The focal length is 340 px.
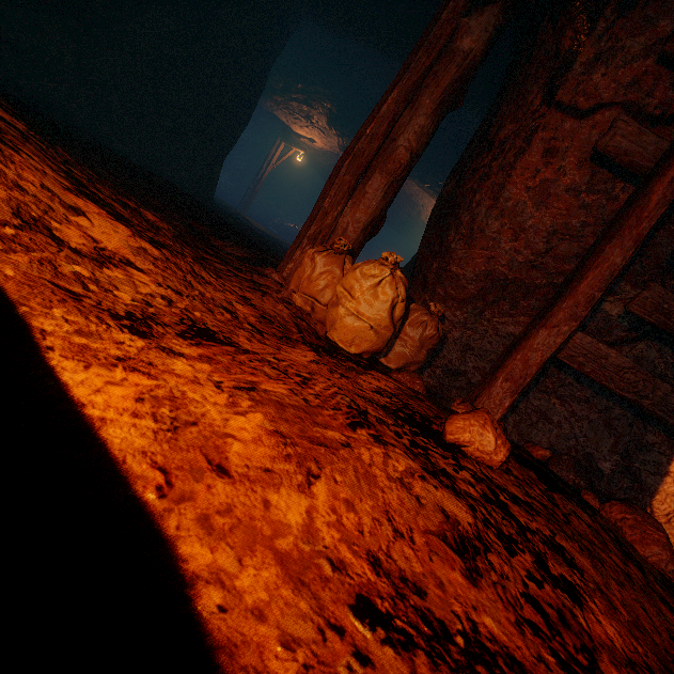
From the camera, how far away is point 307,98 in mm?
12428

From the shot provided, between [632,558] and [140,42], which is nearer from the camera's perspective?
[632,558]

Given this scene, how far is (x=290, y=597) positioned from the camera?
19.8 inches

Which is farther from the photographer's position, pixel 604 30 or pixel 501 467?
pixel 604 30

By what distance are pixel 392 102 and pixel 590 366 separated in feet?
8.10

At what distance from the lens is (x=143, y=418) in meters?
0.71

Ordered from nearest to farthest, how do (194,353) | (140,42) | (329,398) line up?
(194,353) → (329,398) → (140,42)

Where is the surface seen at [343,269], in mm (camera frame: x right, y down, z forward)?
(48, -494, 2511)

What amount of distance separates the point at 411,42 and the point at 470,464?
24.8ft

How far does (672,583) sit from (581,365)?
51.2 inches

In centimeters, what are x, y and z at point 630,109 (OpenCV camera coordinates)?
(220, -171, 257)

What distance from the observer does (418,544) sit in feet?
2.62

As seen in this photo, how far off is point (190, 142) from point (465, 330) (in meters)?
6.48

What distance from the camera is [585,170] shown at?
107 inches

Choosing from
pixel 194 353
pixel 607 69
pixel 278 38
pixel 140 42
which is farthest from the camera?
pixel 278 38

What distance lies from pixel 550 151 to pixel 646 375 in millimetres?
1869

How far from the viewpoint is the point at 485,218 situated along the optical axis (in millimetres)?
3096

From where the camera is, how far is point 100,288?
1159 millimetres

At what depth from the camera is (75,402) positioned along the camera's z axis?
655mm

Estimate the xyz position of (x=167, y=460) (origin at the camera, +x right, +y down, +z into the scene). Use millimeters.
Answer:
(-325, 237, 653)

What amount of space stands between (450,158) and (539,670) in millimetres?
11411

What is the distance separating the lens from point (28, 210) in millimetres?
1203
